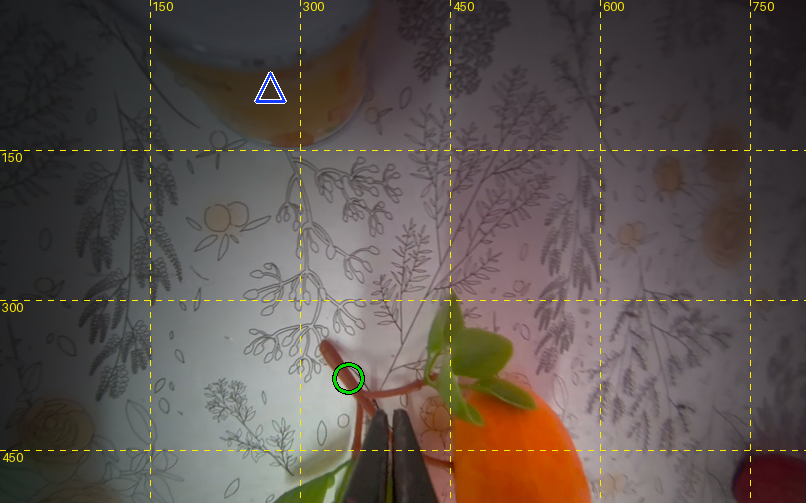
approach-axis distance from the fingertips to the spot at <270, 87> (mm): 20
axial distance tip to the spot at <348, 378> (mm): 33
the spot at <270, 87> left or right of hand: left
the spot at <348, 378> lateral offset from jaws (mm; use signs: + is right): -19
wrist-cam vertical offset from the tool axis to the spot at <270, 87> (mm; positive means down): -92
